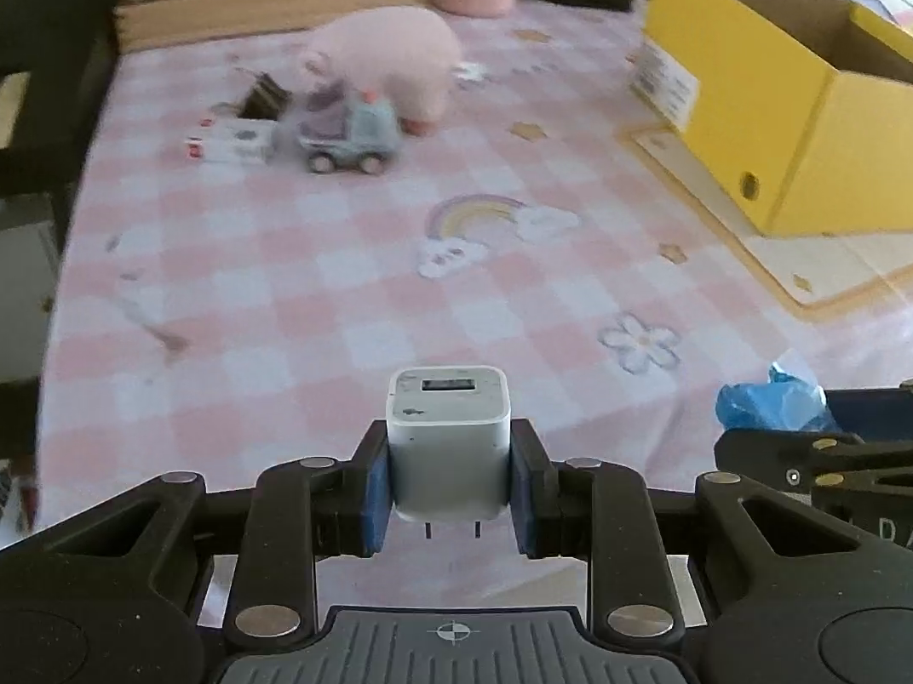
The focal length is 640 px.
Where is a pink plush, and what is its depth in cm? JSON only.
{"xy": [404, 54], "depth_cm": 37.8}
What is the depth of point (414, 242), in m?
0.326
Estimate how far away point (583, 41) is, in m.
0.583
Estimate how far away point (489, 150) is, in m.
0.404
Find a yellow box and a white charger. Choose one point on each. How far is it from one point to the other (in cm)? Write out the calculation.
Yellow box: pixel (825, 118), depth: about 30.5 cm
White charger: pixel (446, 414), depth: about 12.7 cm
Gap across the image: about 23.9 cm
Depth gap = 30.5 - 12.7 = 17.8 cm
Total distance = sqrt(gap across the image^2 + depth gap^2) = sqrt(23.9^2 + 17.8^2) = 29.8 cm
